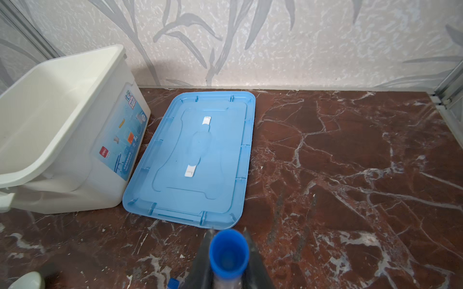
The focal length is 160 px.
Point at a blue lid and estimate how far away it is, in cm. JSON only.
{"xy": [187, 186], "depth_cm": 33.3}
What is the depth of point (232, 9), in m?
0.385
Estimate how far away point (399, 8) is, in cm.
31.8
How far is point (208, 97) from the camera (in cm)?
47.9
